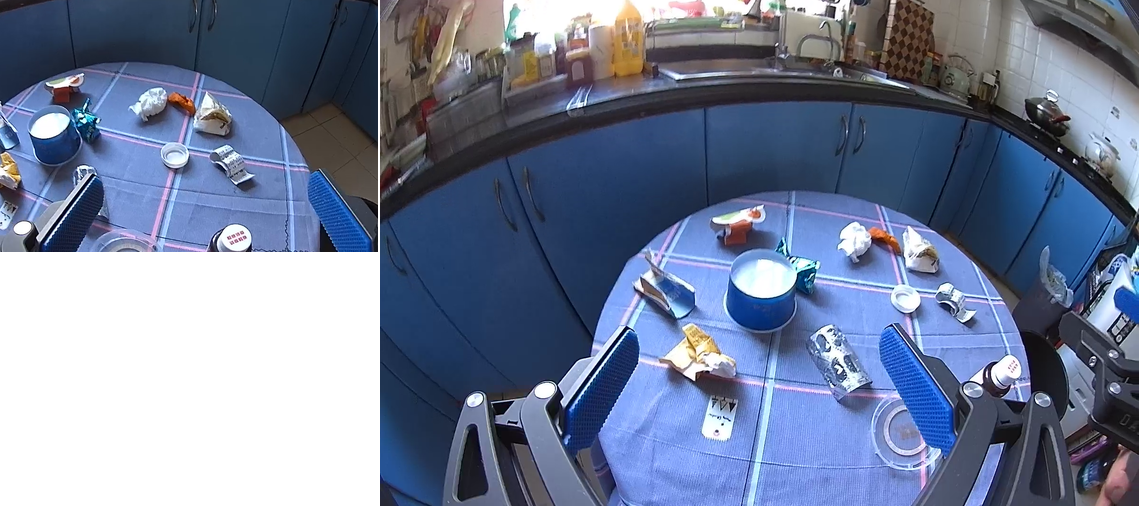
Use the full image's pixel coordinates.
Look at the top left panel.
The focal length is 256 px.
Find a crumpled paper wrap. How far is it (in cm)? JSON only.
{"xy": [213, 115], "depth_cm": 41.5}
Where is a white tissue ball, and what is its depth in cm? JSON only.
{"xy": [151, 102], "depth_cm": 42.1}
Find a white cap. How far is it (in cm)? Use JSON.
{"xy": [175, 154], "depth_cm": 37.2}
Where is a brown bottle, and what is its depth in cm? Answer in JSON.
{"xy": [228, 249], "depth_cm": 20.7}
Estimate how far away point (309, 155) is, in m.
1.218
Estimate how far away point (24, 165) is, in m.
0.307
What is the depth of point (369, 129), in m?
1.347
